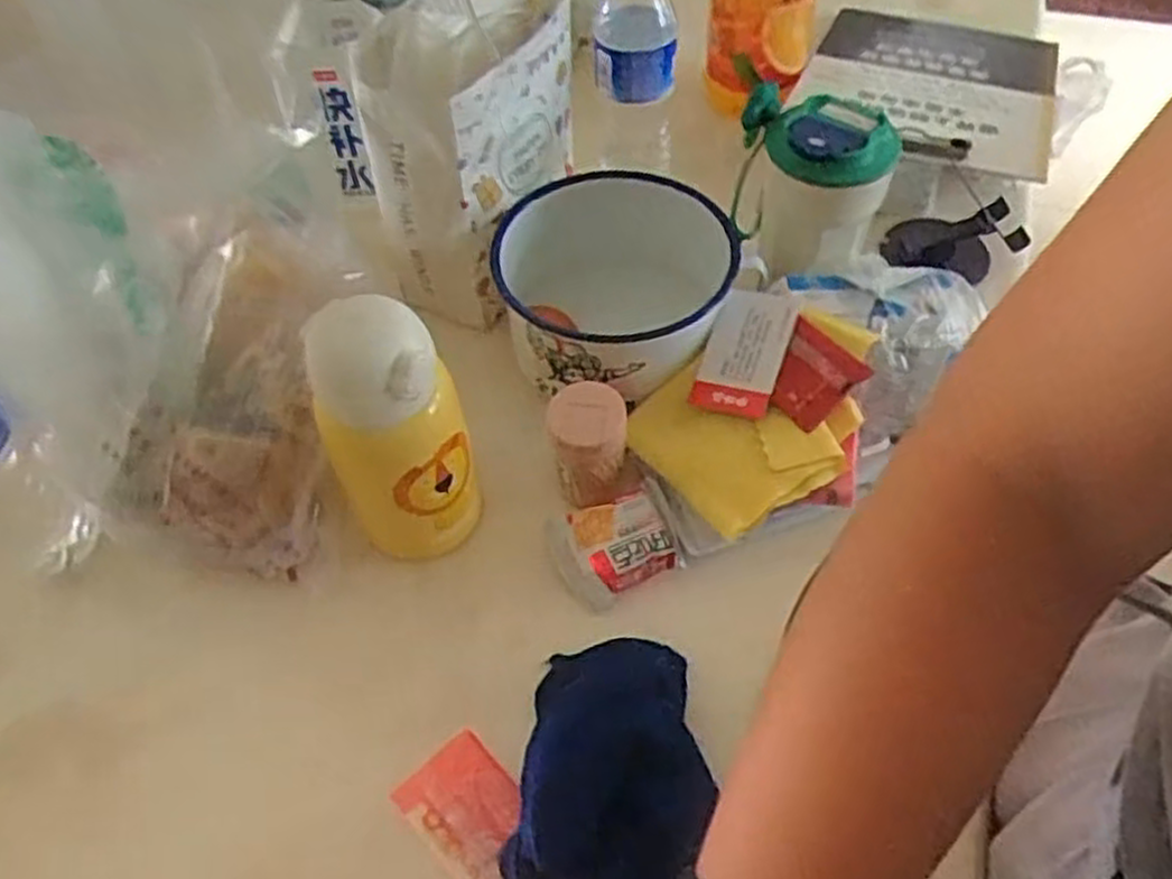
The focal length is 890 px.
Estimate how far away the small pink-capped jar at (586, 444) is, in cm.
59.4
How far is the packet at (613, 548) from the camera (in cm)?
58.7
